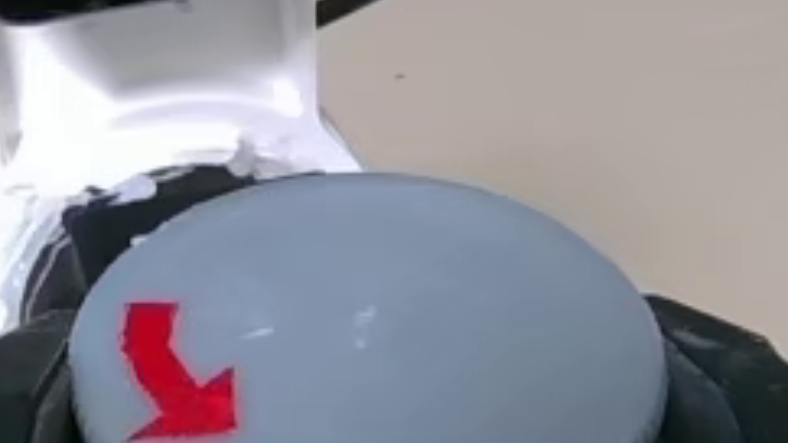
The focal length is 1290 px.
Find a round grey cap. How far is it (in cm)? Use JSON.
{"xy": [372, 395], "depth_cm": 10.8}
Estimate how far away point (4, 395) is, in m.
0.109
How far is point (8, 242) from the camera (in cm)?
17.5
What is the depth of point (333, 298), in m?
0.119
